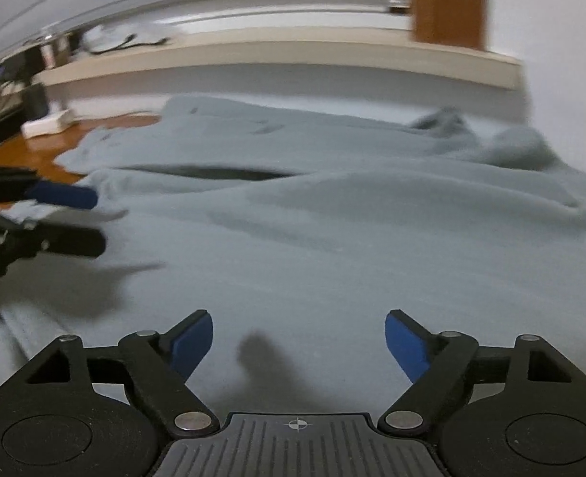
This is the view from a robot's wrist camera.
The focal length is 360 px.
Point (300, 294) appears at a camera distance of 20.8 centimetres.
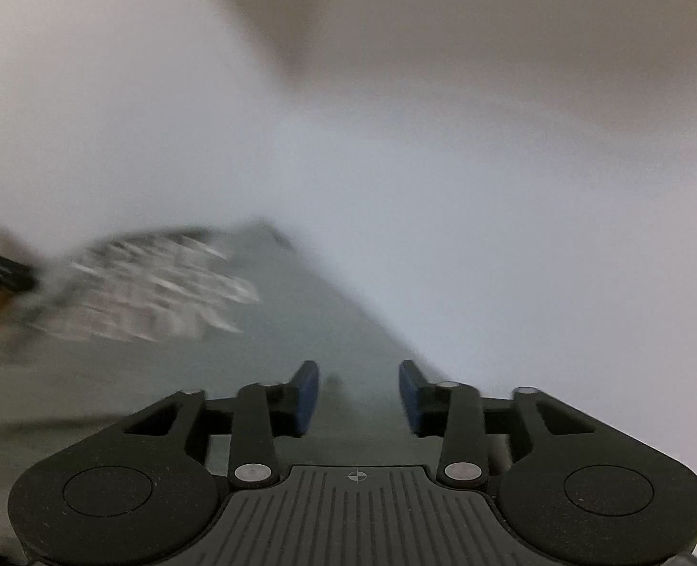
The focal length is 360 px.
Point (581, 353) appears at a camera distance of 11.5 centimetres.
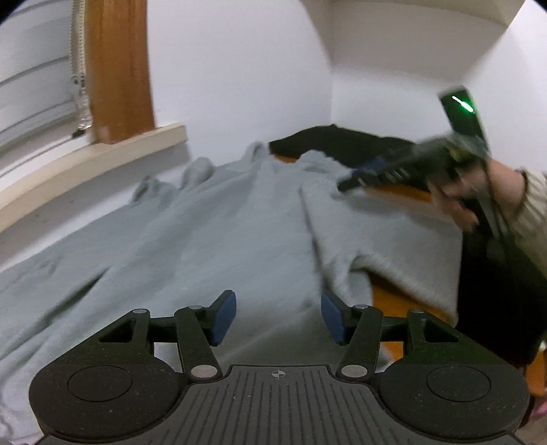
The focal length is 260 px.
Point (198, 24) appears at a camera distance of 31.4 centimetres.
